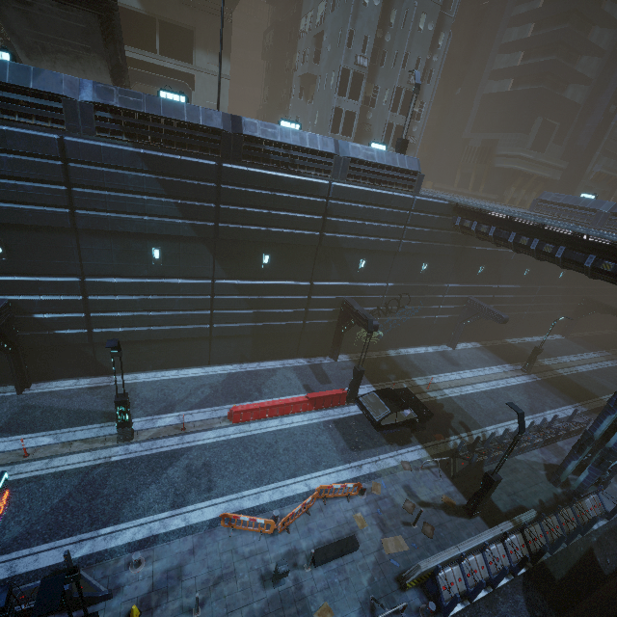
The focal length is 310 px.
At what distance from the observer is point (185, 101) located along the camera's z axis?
48.0 ft

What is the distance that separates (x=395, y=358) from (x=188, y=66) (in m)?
31.0

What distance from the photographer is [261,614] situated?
959 centimetres

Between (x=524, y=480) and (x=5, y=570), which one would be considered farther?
(x=524, y=480)

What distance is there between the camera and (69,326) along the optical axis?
50.4ft

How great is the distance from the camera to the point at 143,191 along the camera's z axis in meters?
13.9

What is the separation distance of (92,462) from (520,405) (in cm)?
2565

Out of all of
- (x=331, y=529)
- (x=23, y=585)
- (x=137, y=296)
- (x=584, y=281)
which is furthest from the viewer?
(x=584, y=281)

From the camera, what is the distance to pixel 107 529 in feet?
35.7

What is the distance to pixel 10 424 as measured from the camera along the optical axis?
45.1 feet

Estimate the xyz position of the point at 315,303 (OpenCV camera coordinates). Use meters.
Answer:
(0.48, -0.35, 20.38)

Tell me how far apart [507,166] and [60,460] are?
51.7 m

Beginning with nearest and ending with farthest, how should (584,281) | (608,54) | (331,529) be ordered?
(331,529) → (584,281) → (608,54)

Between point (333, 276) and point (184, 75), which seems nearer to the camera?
point (333, 276)

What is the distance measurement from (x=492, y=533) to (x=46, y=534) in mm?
16330

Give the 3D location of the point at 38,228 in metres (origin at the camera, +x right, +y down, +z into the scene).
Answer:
(-11.63, -3.42, 13.27)

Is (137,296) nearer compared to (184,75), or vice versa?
(137,296)

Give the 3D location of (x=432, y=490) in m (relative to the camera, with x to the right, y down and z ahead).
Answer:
(5.84, 8.57, 14.55)

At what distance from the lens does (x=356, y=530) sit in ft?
40.4

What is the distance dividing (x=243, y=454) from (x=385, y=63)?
3567 cm

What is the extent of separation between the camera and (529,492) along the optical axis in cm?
1541

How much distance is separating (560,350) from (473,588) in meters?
29.6

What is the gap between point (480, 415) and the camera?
20125mm
